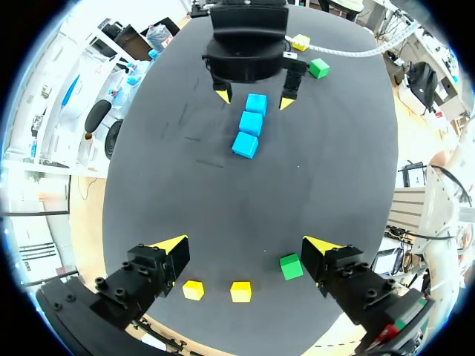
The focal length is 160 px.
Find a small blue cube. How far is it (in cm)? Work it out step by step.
Pixel: (245, 146)
Endpoints: (234, 140), (256, 149)
Size in the image = √((256 − 234)² + (149 − 140)²) = 24 px
Physical size ≈ 3.5 cm
Depth = focal length × physical size / size in the image = 160 × 3.5 / 24 = 23.3 cm
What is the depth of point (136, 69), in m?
0.765
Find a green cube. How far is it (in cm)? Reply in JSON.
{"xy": [291, 266], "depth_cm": 20.7}
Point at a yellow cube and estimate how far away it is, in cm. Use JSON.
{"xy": [241, 292], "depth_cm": 21.3}
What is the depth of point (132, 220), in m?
0.290
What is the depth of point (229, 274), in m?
0.251
